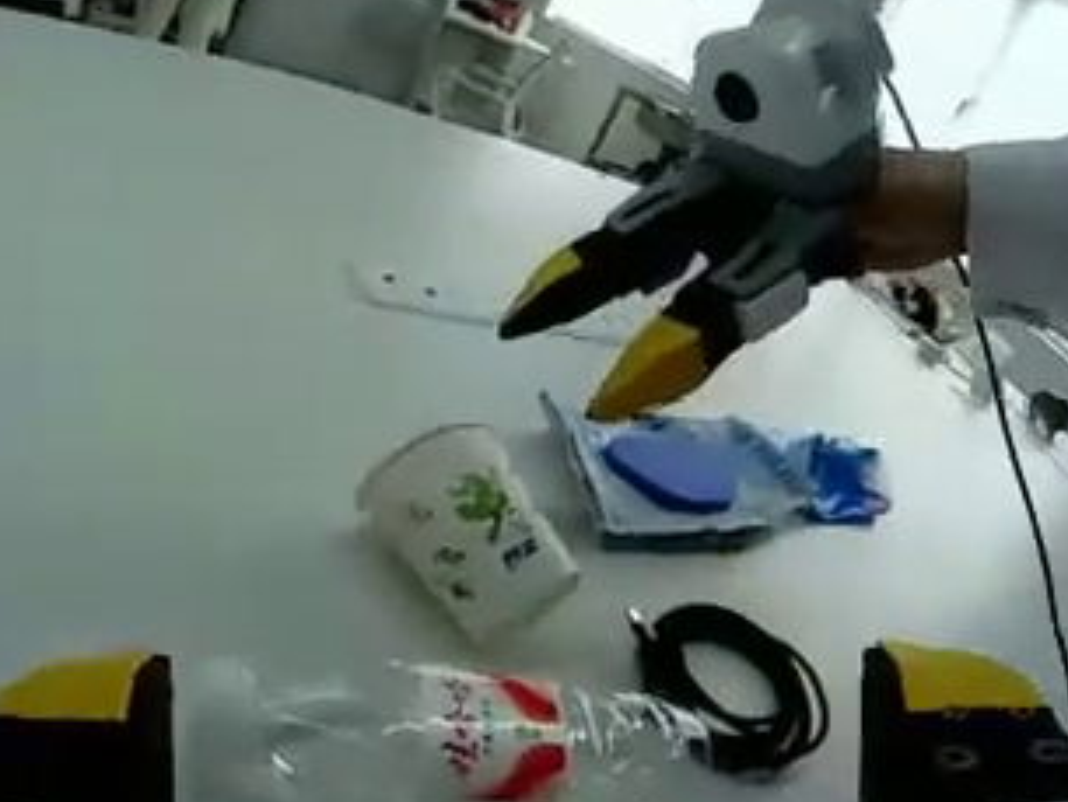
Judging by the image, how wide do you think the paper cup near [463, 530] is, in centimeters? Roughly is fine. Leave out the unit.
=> 6
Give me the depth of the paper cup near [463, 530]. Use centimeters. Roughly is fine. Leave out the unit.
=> 28
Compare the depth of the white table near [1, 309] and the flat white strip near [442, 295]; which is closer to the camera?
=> white table
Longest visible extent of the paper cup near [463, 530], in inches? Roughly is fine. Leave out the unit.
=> 4
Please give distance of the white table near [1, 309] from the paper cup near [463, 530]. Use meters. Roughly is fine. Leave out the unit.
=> 0.27
